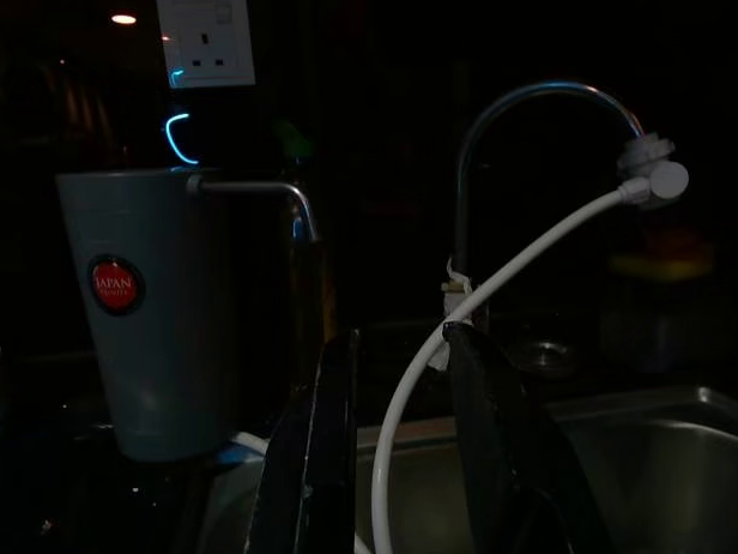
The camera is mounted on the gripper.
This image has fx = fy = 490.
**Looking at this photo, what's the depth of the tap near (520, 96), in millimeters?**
420 millimeters

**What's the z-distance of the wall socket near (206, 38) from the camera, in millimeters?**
458 millimeters

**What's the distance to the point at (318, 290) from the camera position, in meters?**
0.465 meters

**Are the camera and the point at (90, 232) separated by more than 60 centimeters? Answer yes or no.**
No

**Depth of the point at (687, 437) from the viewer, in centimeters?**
48.1 centimeters

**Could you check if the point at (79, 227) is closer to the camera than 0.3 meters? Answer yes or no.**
No

